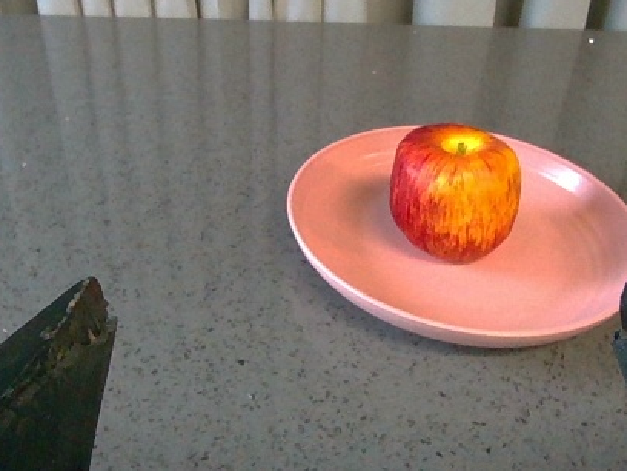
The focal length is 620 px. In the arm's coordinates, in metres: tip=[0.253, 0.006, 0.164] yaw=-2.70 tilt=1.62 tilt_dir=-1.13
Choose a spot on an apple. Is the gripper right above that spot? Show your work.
Apple: pixel (454, 174)
Spot straight below the gripper: below the image
Gap right in the image ≈ 0.073 m
Gap up in the image ≈ 0.188 m
Image right, in the arm's axes = (cos(yaw), sin(yaw)) = (cos(-2.70), sin(-2.70)) = (-0.904, -0.427)
Image up, in the arm's axes = (-sin(yaw), cos(yaw)) = (0.427, -0.904)
Move = gap right × image right + gap up × image up = 0.073 × (-0.904, -0.427) + 0.188 × (0.427, -0.904) = (0.014, -0.201) m
New position = tip + move = (0.253, 0.006) + (0.014, -0.201) = (0.267, -0.195) m
Distance to move = √(0.014² + (-0.201)²) = 0.201 m
Lined up (within 0.02 m)? 0.201 ≥ 0.02, so no
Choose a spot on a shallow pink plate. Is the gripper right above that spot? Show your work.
Shallow pink plate: pixel (549, 285)
Spot straight below the gripper: below the image
Gap right in the image ≈ 0.130 m
Gap up in the image ≈ 0.175 m
Image right, in the arm's axes = (cos(yaw), sin(yaw)) = (cos(-2.70), sin(-2.70)) = (-0.904, -0.427)
Image up, in the arm's axes = (-sin(yaw), cos(yaw)) = (0.427, -0.904)
Move = gap right × image right + gap up × image up = 0.130 × (-0.904, -0.427) + 0.175 × (0.427, -0.904) = (-0.043, -0.214) m
New position = tip + move = (0.253, 0.006) + (-0.043, -0.214) = (0.210, -0.208) m
Distance to move = √((-0.043)² + (-0.214)²) = 0.218 m
Lined up (within 0.02 m)? 0.218 ≥ 0.02, so no
